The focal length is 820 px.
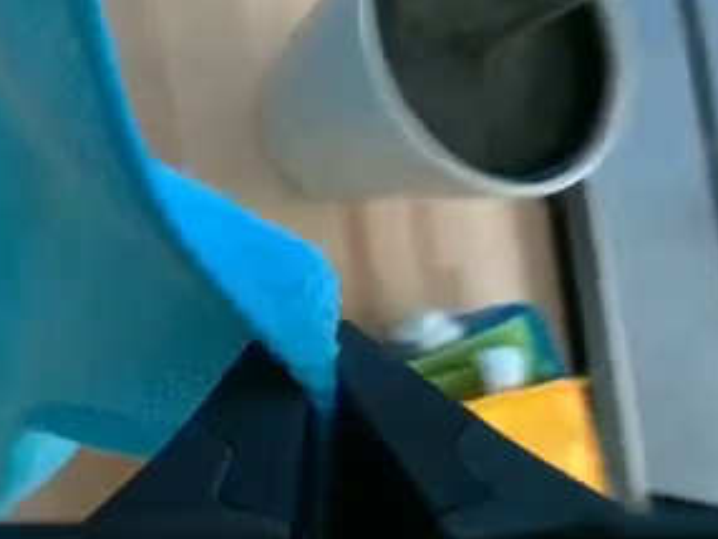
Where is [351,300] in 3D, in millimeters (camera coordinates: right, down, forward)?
(-6, 17, 450)

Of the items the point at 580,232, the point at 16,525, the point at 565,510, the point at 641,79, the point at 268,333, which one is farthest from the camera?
the point at 641,79

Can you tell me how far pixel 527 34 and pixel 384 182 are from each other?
92 mm

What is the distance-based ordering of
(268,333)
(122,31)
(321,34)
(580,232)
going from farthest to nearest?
(580,232)
(122,31)
(321,34)
(268,333)

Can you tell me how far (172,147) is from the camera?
1.324ft

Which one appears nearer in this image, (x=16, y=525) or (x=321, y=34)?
(x=16, y=525)

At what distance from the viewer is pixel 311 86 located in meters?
0.357

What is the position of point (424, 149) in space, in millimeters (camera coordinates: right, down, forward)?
(23, -45, 311)

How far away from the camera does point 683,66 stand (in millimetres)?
2067

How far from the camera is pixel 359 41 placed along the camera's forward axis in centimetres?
30.5

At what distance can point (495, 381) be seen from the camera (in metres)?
0.388

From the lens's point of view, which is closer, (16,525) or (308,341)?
(16,525)

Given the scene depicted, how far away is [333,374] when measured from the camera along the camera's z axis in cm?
8.8

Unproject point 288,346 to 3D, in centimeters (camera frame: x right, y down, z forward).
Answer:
(-0.8, 0.8, 9.1)

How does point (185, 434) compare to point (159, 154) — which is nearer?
point (185, 434)

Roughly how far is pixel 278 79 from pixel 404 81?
0.302ft

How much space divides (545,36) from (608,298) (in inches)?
8.05

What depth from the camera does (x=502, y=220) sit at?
20.13 inches

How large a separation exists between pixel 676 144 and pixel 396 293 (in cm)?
173.9

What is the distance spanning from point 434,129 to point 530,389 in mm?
132

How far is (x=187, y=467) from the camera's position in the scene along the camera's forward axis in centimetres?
6.5

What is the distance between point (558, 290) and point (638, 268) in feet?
4.843

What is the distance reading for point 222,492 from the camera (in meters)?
0.062
